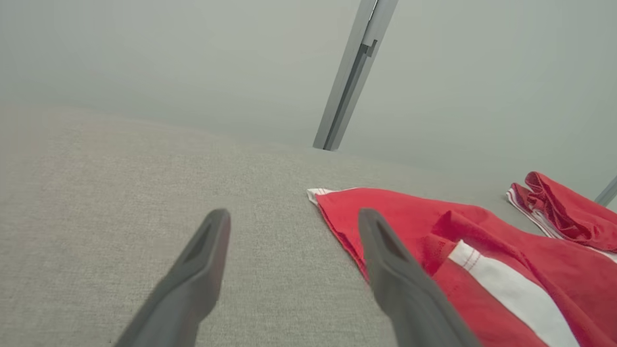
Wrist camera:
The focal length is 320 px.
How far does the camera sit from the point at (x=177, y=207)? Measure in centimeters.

25.8 cm

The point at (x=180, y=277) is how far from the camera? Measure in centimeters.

7.5 cm

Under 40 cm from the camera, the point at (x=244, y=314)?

yes

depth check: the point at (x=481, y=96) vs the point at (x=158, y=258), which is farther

the point at (x=481, y=96)

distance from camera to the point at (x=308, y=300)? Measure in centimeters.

21.6 cm

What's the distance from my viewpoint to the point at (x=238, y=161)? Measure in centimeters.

36.4 cm

